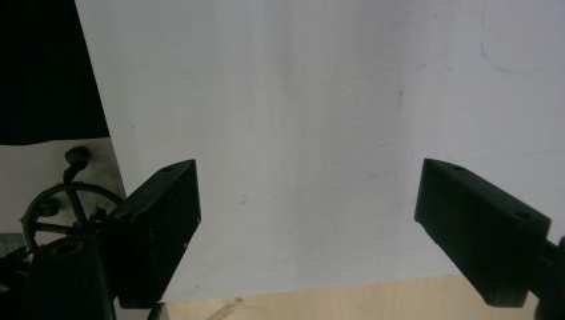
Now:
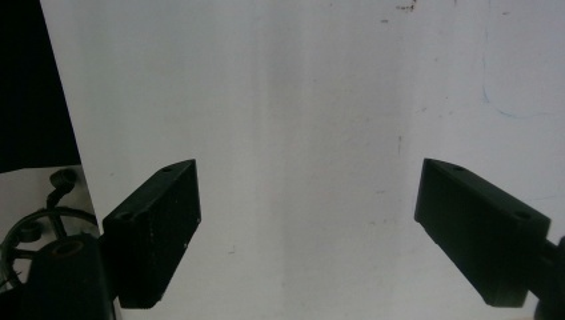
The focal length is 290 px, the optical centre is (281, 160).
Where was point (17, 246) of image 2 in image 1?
[38, 219]
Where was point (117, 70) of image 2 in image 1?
[137, 27]
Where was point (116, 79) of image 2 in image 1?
[136, 36]
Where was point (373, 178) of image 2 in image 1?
[375, 131]
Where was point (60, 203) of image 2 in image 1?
[76, 178]
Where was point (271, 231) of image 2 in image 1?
[279, 182]
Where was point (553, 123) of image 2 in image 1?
[549, 78]
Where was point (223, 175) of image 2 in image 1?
[235, 128]
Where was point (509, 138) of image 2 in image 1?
[506, 93]
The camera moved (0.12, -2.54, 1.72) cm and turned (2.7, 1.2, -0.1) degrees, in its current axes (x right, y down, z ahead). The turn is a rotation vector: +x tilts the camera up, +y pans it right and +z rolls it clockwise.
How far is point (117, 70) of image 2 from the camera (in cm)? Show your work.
Same point in image 1: (137, 27)
Lens distortion: small
Without the rotation = (137, 27) rotated by (-2.7, -1.2, 0.1) degrees = (133, 42)
Shift in y = 42 − 70 = -28 px
Pixels from centre = 42 − 160 = -118 px
Depth = (focal length × move down − pixels from centre × move ahead) / shift = (290 × (-2.54) − (-118) × 1.72) / (-28) = (-736.6 − (-202.96)) / (-28) = -533.64 / (-28) = 19.1 cm
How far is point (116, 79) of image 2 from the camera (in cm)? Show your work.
Same point in image 1: (136, 36)
Lens distortion: small
Without the rotation = (136, 36) rotated by (-2.7, -1.2, 0.1) degrees = (131, 50)
Shift in y = 50 − 79 = -29 px
Pixels from centre = 50 − 160 = -110 px
Depth = (focal length × move down − pixels from centre × move ahead) / shift = (290 × (-2.54) − (-110) × 1.72) / (-29) = (-736.6 − (-189.2)) / (-29) = -547.4 / (-29) = 18.9 cm
